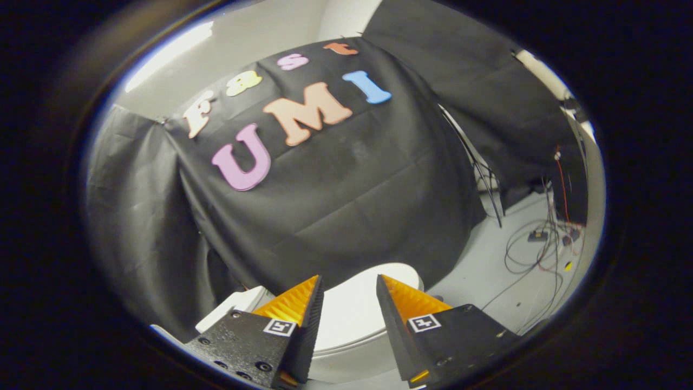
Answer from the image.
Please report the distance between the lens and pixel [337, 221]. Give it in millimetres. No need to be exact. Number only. 718
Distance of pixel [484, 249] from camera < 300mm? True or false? false
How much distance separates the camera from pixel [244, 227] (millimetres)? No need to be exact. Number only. 689
